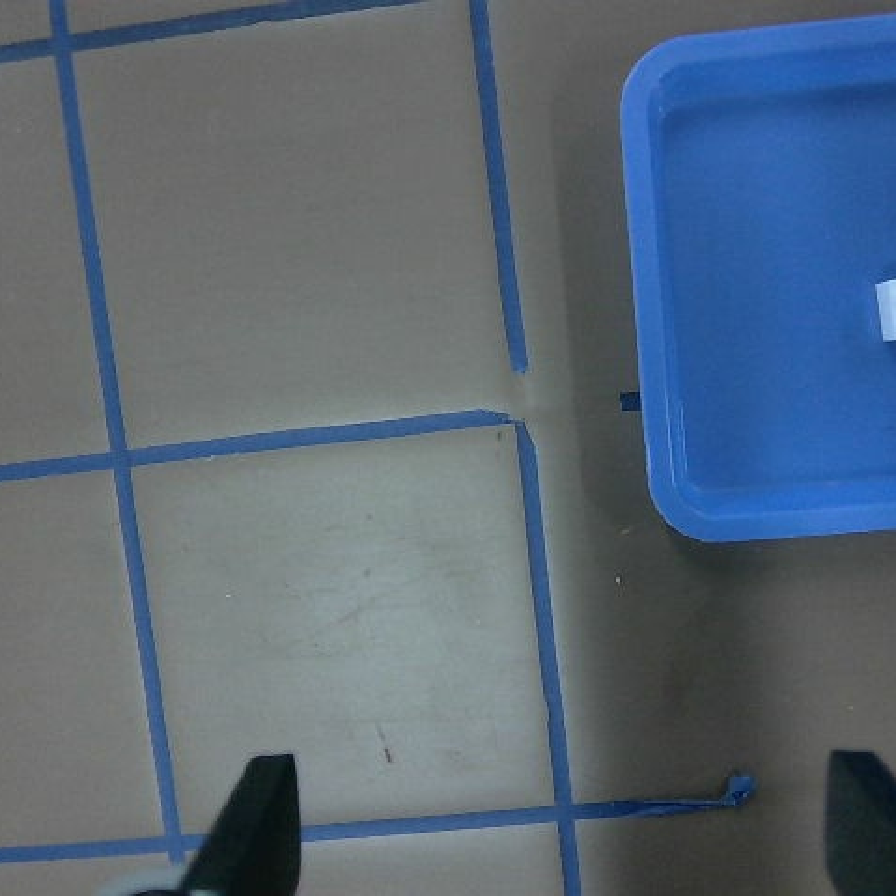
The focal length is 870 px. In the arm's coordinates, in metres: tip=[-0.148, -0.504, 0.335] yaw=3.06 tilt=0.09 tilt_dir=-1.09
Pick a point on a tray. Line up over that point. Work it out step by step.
Tray: at (807, 163)
Spot straight below the gripper: (554, 527)
Gap right in the image: about 0.143 m
Gap up in the image: about 0.201 m
Image right, in the arm's axes = (cos(yaw), sin(yaw)) = (cos(3.06), sin(3.06)) = (-0.997, 0.082)
Image up, in the arm's axes = (-sin(yaw), cos(yaw)) = (-0.082, -0.997)
Move = gap right * image right + gap up * image up = 0.143 * (-0.997, 0.082) + 0.201 * (-0.082, -0.997) = (-0.159, -0.189) m
Target = tip + move = (-0.148, -0.504) + (-0.159, -0.189) = (-0.307, -0.693) m
Length of the move = sqrt((-0.159)^2 + (-0.189)^2) = 0.247 m
Lined up to begin with (within 0.02 m)? 0.247 >= 0.02, so no
